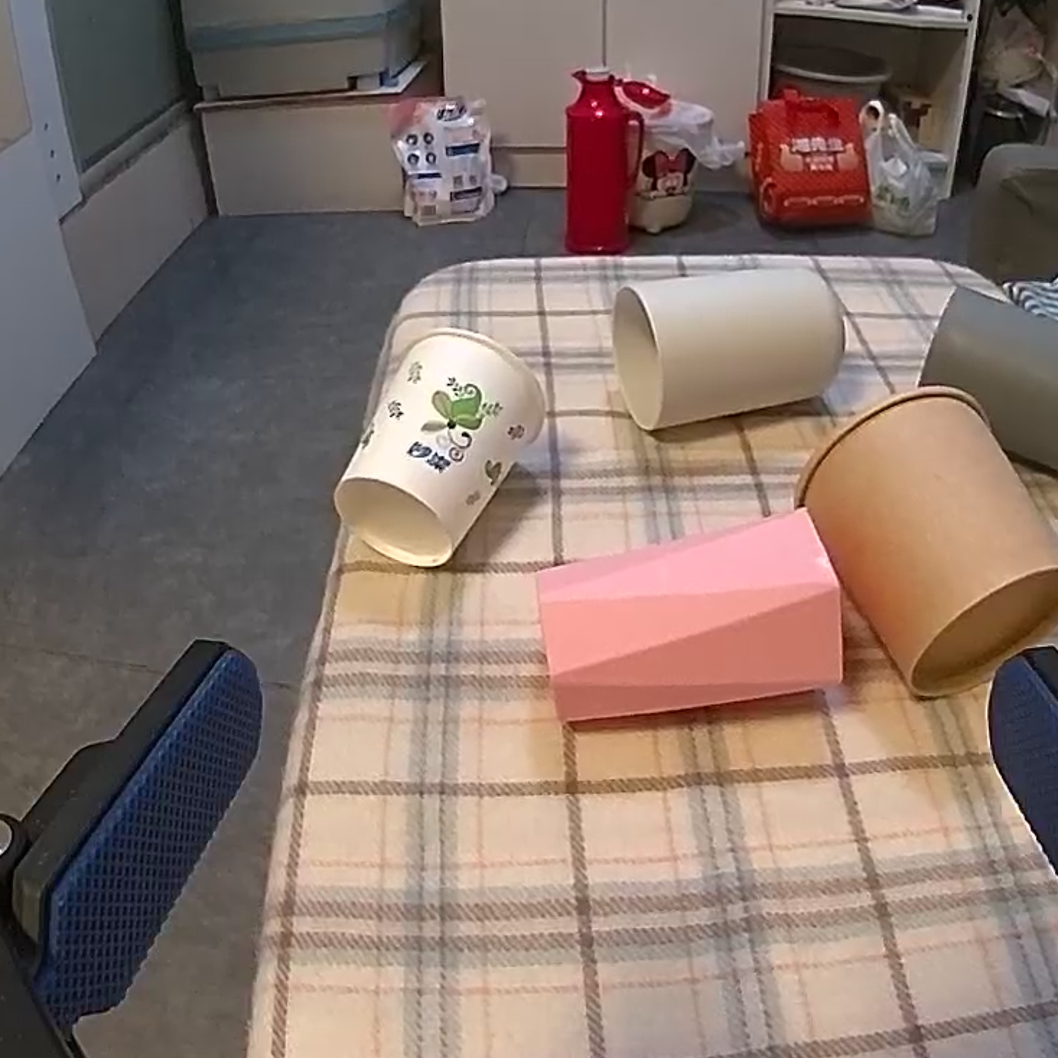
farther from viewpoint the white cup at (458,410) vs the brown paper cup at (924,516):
The white cup
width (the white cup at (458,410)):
6 cm
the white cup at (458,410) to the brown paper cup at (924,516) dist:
19 cm
